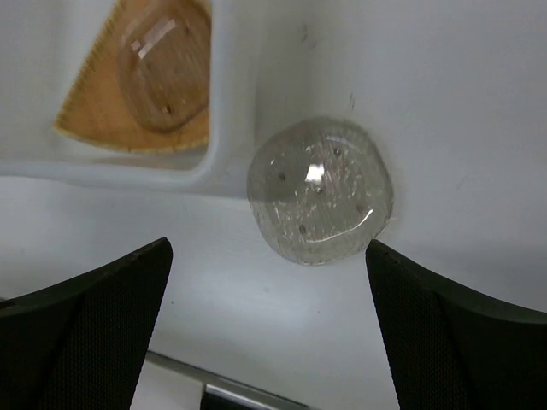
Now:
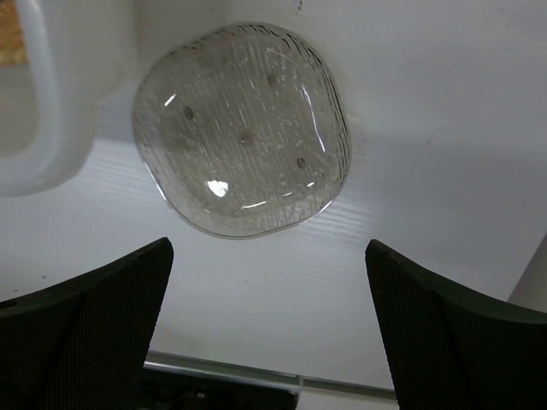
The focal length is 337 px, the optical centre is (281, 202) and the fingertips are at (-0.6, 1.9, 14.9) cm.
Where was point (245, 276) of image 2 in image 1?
[317, 302]
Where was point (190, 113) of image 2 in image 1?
[283, 176]
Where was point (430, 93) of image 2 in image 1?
[454, 152]
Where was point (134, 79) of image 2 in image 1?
[251, 153]
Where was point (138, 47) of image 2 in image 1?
[255, 136]
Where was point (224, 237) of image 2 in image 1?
[301, 264]
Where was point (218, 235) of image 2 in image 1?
[297, 262]
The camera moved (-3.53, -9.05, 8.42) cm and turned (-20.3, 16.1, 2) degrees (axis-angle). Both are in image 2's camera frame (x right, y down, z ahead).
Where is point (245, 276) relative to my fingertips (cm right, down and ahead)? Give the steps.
Match in image 1: (317, 302)
Lens distortion: small
Corrected for the turn = (317, 302) rotated by (20.3, -16.1, -2) degrees = (222, 180)
Parallax in y = 180 - 276 = -96 px
Pixels from centre = 180 - 202 = -22 px
Depth = (focal length × move down - pixels from centre × move ahead) / parallax = (337 × (-9.05) - (-22) × 8.42) / (-96) = (-3049.85 - (-185.24)) / (-96) = -2864.61 / (-96) = 29.8 cm
Right of the camera = (x - centre x) × depth / focal length = (245 - 281) × 29.8 / 337 = -3.2 cm
Down from the camera = (y - centre y) × depth / focal length = (276 - 202) × 29.8 / 337 = 6.5 cm
From the fingertips = (right, down, depth) - fingertips = (-3.2, 6.5, 29.8) - (-0.6, 1.9, 14.9) = (-2.6, 4.6, 14.9) cm
Between the fingers? no
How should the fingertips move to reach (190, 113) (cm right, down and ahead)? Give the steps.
Match in image 1: (283, 176)
Lens distortion: small
Corrected for the turn = (283, 176) rotated by (20.3, -16.1, -2) degrees = (177, 44)
Parallax in y = 44 - 113 = -69 px
Pixels from centre = 44 - 202 = -158 px
Depth = (focal length × move down - pixels from centre × move ahead) / parallax = (337 × (-9.05) - (-158) × 8.42) / (-69) = (-3049.85 - (-1330.36)) / (-69) = -1719.49 / (-69) = 24.9 cm
Right of the camera = (x - centre x) × depth / focal length = (190 - 281) × 24.9 / 337 = -6.7 cm
Down from the camera = (y - centre y) × depth / focal length = (113 - 202) × 24.9 / 337 = -6.6 cm
From the fingertips = (right, down, depth) - fingertips = (-6.7, -6.6, 24.9) - (-0.6, 1.9, 14.9) = (-6.1, -8.5, 10.0) cm
Between the fingers? no
